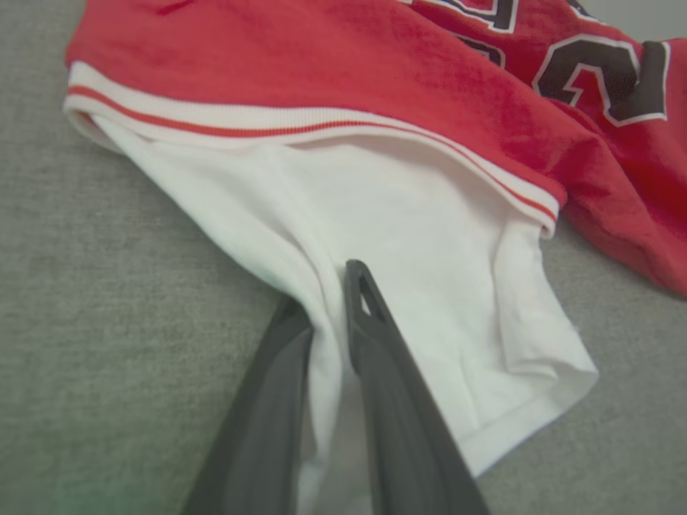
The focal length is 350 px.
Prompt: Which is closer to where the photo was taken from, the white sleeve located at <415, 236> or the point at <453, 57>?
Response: white sleeve located at <415, 236>

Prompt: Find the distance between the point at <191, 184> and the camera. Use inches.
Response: 3.7

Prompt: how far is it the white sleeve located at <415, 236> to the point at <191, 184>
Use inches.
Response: 2.6

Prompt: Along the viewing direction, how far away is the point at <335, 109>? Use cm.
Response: 11.7

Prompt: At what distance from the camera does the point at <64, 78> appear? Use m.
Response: 0.105

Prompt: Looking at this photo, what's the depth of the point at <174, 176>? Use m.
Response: 0.094

